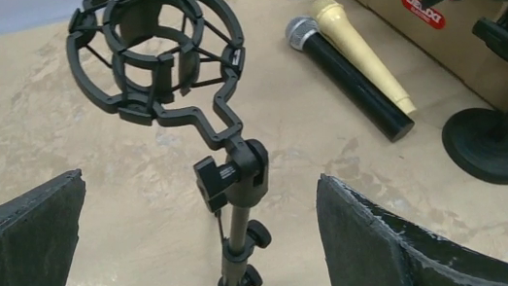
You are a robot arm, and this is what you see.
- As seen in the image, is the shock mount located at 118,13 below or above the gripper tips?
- above
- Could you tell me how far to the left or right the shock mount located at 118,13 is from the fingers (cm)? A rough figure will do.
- 5 cm to the left
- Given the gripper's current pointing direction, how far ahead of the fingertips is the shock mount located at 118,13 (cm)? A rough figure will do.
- 11 cm
